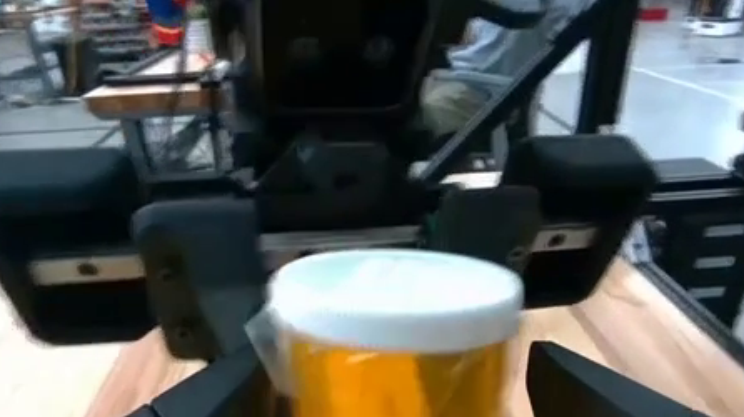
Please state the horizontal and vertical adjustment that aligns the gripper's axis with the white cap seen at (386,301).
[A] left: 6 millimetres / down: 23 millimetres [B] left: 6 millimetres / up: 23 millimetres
[B]
